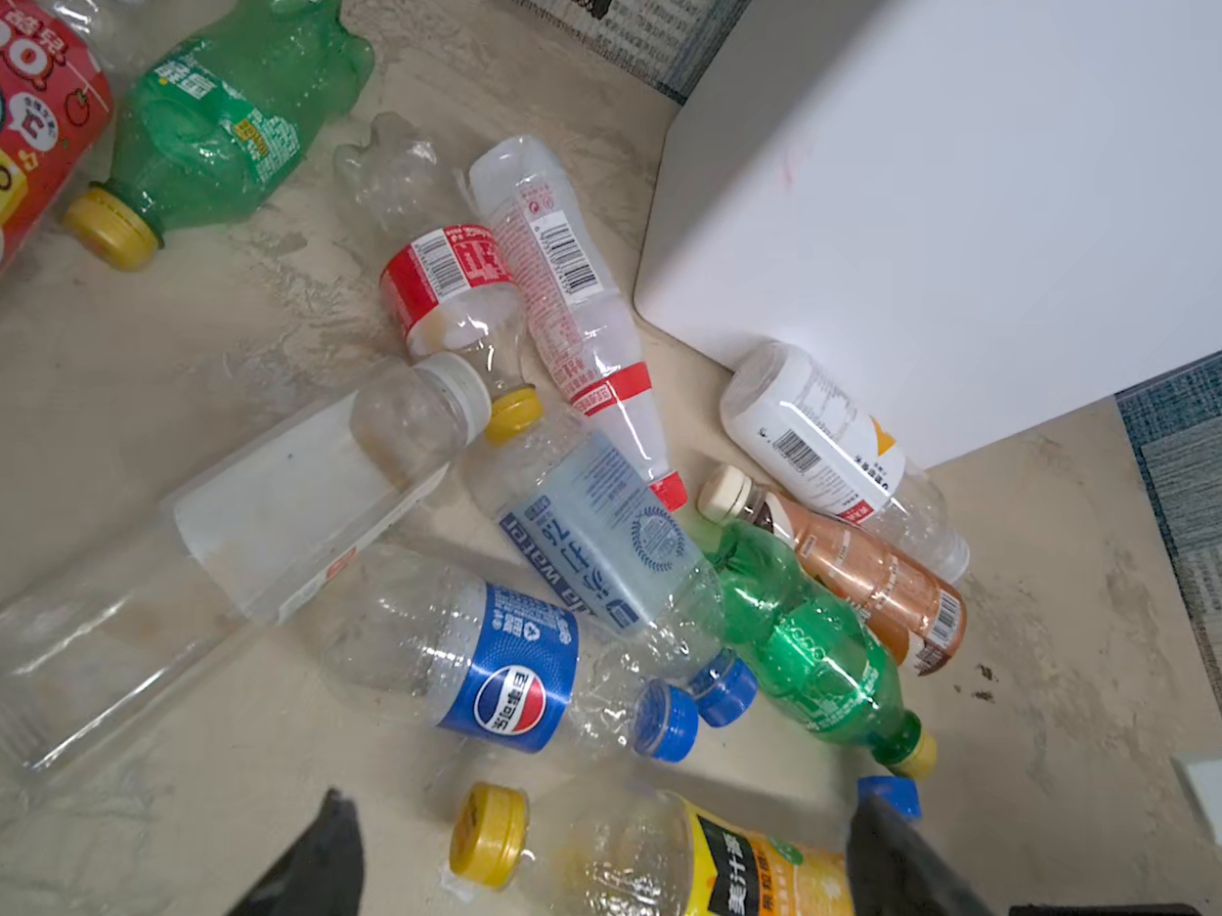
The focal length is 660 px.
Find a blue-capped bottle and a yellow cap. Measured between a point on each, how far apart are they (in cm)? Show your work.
Blue-capped bottle: at (461, 655), depth: about 23.6 cm
Yellow cap: at (488, 834), depth: about 23.1 cm
Offset across the image: about 5.9 cm
Depth offset = 23.6 - 23.1 = 0.5 cm
Distance = sqrt(offset across the image^2 + depth offset^2) = sqrt(5.9^2 + 0.5^2) = 5.9 cm
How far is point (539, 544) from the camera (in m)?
0.30
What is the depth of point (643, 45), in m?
0.54
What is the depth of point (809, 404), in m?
0.37
